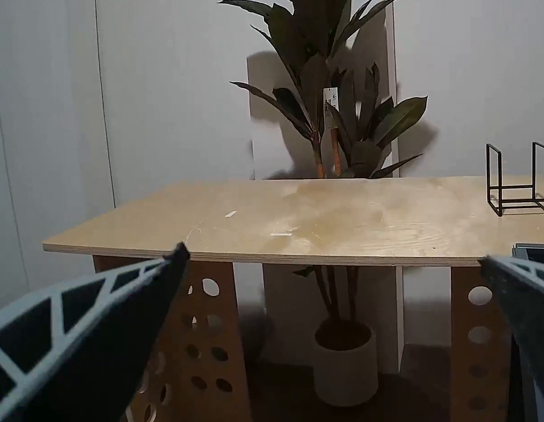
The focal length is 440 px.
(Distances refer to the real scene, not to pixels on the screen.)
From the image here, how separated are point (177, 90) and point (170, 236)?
1024 millimetres

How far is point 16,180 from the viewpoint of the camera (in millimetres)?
2026

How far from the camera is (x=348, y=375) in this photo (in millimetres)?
1434

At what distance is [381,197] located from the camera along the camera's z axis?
3.680ft

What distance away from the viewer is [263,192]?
1.276 m

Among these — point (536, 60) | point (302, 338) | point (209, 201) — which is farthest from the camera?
point (302, 338)

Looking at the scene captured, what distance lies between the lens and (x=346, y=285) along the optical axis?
59.20 inches

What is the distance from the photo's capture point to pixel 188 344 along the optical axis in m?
1.339

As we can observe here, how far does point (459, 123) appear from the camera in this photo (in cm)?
147.7

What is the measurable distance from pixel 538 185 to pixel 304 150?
0.752 meters

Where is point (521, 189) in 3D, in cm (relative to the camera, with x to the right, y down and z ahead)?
(62.8, -4.1, 104.3)

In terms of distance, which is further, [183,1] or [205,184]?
[183,1]

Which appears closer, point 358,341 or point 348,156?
point 348,156

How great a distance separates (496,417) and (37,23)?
2.144 metres

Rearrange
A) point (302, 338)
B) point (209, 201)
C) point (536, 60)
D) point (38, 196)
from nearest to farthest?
point (209, 201), point (536, 60), point (302, 338), point (38, 196)

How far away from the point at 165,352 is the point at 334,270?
559 mm

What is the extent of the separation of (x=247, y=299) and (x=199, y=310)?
567mm

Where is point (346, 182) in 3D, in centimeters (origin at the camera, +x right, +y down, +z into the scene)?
(21.5, -7.8, 131.3)

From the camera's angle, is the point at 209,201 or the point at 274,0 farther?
the point at 274,0

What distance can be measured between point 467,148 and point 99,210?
1564 millimetres

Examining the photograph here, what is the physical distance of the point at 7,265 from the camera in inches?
81.23

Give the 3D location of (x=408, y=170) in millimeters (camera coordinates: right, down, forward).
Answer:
(498, -138, 1595)

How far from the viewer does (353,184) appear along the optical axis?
128.2cm
